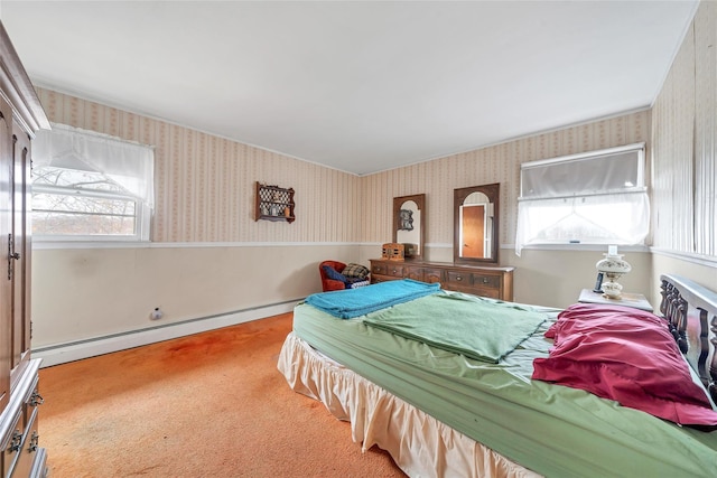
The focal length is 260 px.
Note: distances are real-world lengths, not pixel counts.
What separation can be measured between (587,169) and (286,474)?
3.81 m

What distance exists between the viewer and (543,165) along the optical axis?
314 cm

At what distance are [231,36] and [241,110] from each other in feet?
3.52

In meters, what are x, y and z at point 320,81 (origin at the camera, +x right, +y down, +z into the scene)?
(-0.32, -1.33, 2.22)

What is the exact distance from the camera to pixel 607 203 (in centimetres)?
280

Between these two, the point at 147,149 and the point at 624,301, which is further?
the point at 147,149

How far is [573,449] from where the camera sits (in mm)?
859

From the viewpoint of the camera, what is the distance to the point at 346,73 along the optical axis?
2115 millimetres

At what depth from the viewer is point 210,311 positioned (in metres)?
3.37

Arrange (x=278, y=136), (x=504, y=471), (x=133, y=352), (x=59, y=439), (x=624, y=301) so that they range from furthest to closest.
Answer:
1. (x=278, y=136)
2. (x=133, y=352)
3. (x=624, y=301)
4. (x=59, y=439)
5. (x=504, y=471)

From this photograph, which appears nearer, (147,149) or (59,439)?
(59,439)

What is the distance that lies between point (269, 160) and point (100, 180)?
6.21 ft

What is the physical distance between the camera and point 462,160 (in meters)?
3.87

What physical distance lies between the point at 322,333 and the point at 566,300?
2886mm

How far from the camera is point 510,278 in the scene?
129 inches

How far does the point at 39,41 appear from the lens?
181cm

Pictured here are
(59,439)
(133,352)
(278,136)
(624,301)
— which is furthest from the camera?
(278,136)

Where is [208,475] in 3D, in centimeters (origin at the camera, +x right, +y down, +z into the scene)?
(-75, 118, 132)

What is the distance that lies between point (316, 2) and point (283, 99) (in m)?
1.12

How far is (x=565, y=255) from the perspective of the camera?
3.04 m

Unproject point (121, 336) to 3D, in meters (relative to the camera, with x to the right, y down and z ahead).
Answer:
(-2.46, 1.01, 2.73)

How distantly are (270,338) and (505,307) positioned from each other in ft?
8.13

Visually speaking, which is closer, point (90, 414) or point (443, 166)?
point (90, 414)
